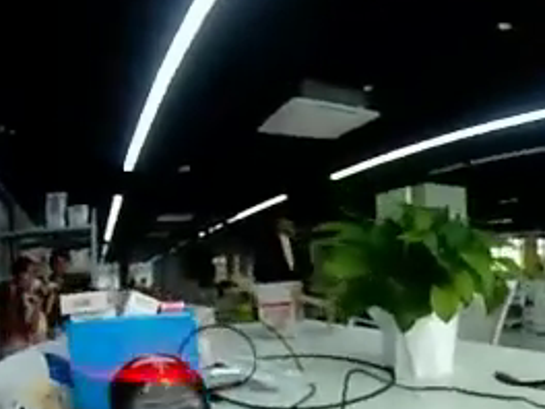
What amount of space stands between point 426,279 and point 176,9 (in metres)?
2.898

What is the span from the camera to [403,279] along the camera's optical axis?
0.681m

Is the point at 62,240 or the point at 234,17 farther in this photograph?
the point at 62,240

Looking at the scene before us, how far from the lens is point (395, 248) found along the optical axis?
69.2cm

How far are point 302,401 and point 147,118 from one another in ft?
13.508

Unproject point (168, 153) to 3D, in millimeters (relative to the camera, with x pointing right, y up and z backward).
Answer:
(-1360, 700, -5558)

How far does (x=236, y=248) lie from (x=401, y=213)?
5548 millimetres

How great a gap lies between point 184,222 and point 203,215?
325 mm

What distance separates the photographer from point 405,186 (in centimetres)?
558.0

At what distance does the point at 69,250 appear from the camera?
5568 mm

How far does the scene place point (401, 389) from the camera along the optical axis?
619 millimetres

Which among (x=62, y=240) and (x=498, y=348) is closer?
(x=498, y=348)

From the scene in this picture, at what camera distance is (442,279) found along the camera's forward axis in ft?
2.122

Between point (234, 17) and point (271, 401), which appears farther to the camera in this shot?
point (234, 17)

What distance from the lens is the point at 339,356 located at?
3.036 feet

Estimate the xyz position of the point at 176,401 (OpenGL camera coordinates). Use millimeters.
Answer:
(-83, -147, -318)

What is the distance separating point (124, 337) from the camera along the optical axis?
2.085 feet
